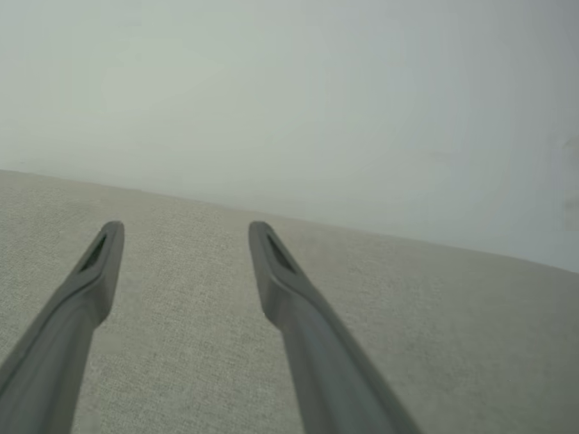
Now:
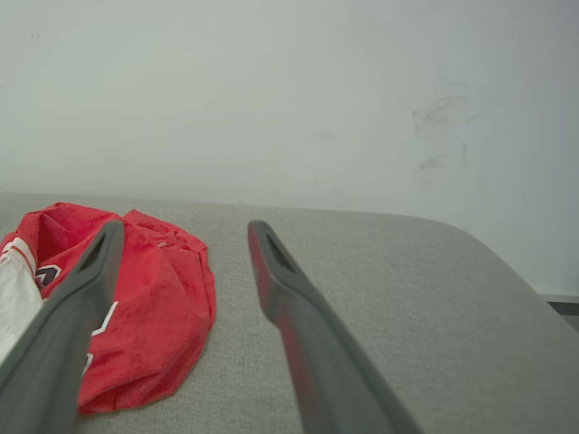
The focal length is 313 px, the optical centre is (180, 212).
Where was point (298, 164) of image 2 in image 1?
[407, 187]
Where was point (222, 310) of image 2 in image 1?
hidden
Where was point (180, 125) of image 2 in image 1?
[273, 129]
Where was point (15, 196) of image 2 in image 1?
[96, 188]
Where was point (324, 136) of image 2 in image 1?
[446, 158]
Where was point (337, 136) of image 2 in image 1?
[463, 159]
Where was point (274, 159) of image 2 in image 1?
[378, 178]
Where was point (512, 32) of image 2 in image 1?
out of view
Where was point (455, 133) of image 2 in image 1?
out of view
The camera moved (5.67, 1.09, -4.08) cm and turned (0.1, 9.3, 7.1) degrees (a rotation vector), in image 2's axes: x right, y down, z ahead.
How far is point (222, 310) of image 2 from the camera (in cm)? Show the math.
In image 1: hidden, so can't triangulate
Depth: about 30.2 cm
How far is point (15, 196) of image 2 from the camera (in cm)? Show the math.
In image 1: (96, 188)
Lens distortion: small
Without the rotation = (96, 188) rotated by (-0.1, -9.3, -7.1) degrees = (36, 202)
Disparity in x = 36 - 15 = 21 px
Pixels from centre = 36 - 180 = -144 px
Depth = (focal length * move right - pixels from centre * move ahead) / disparity = (313 * 5.67 - (-144) * (-4.08)) / 21 = (1774.71 - 587.52) / 21 = 1187.19 / 21 = 56.5 cm
